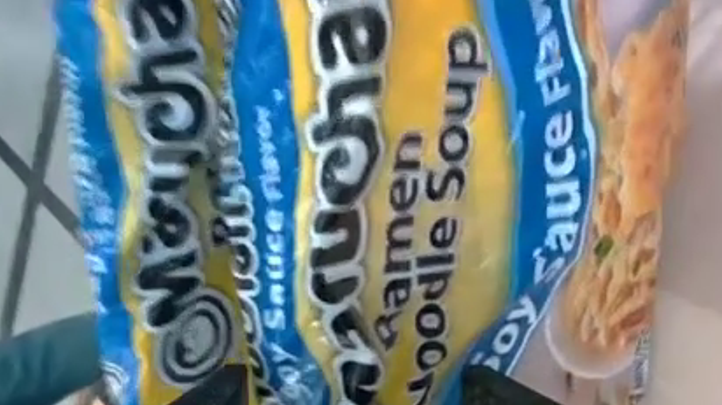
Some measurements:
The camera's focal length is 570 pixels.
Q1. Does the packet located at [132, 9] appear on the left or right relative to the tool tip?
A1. left

